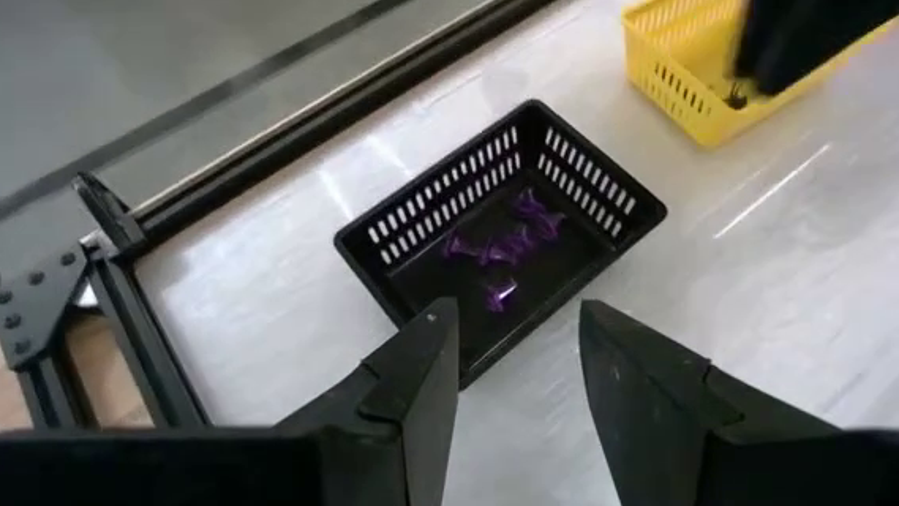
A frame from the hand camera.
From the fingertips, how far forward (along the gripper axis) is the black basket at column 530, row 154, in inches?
Around 9.8 in to go.
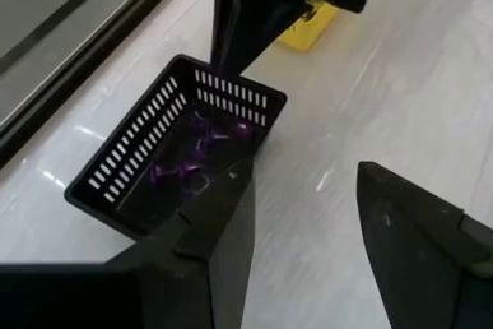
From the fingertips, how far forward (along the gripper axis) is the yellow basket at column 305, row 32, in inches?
Around 12.1 in to go.
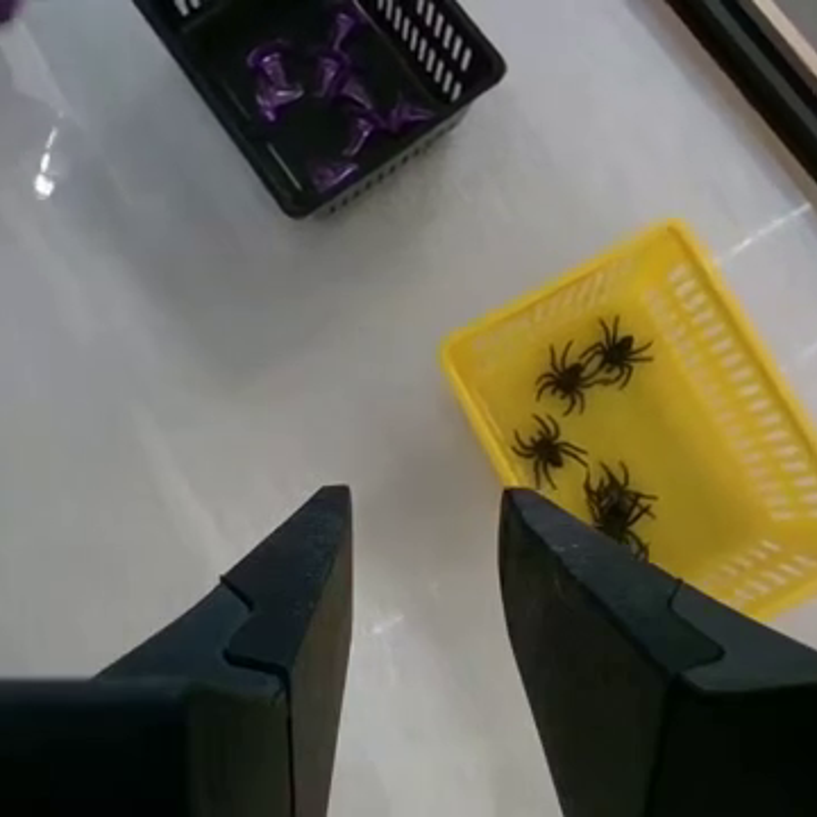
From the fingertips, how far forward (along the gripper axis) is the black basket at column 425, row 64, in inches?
Around 11.6 in to go.
